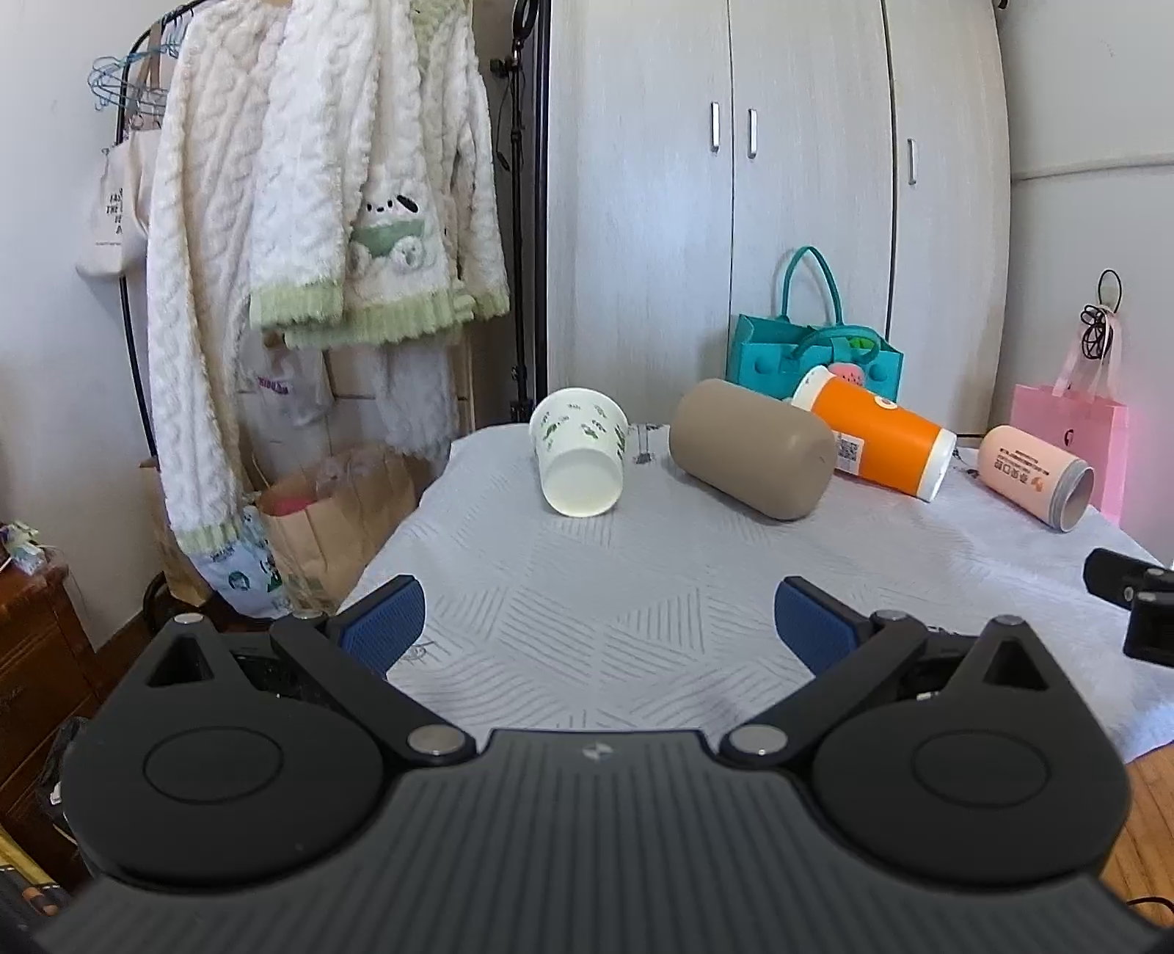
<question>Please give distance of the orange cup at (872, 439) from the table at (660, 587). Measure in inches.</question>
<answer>Just about 8.9 inches.</answer>
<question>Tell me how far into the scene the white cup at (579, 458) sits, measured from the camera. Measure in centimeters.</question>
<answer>Looks like 34.5 centimeters.</answer>
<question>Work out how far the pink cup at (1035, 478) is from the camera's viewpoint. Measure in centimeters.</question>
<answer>Maybe 34.1 centimeters.</answer>
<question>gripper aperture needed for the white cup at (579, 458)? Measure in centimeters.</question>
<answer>My estimate is 6.4 centimeters.</answer>
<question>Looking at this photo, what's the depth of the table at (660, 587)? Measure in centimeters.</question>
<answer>About 28.6 centimeters from the camera.</answer>
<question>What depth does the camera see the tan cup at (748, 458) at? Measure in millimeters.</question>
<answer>Somewhere near 347 millimeters.</answer>
